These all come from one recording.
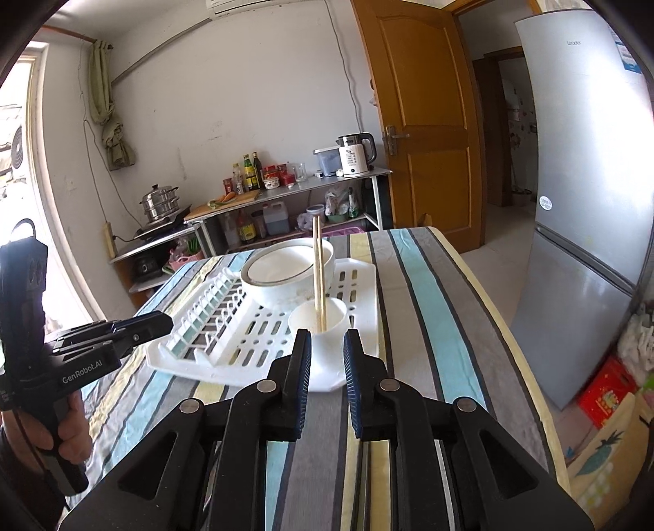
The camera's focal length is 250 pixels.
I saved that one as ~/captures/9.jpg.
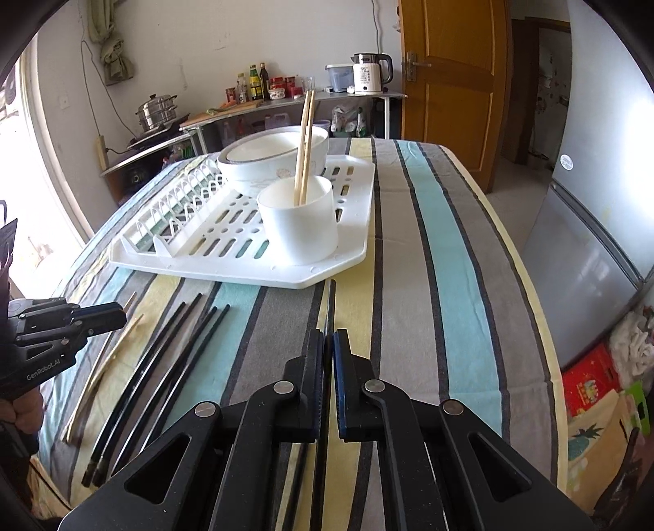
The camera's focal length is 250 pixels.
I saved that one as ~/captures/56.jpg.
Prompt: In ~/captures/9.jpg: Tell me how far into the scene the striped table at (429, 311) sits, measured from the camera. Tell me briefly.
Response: 346 mm.

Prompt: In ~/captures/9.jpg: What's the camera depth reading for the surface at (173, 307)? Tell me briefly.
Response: It's 501 mm away.

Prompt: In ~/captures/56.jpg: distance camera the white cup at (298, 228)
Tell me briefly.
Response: 203 mm from the camera.

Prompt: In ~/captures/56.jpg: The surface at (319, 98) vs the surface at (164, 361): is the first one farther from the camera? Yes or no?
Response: yes

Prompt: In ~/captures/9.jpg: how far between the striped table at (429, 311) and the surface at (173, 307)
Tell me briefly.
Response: Straight line: 524 mm.

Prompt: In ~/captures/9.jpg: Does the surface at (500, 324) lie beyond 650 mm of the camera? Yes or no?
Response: no

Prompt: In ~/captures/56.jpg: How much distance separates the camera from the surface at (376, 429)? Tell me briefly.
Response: Maybe 61 mm.

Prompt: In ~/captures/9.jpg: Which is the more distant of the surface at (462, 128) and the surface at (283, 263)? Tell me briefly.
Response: That's the surface at (462, 128).

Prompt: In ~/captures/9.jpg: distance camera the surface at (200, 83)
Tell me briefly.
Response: The camera is 1225 mm from the surface at (200, 83).

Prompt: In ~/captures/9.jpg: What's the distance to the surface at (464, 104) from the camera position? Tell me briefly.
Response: It's roughly 1223 mm from the lens.

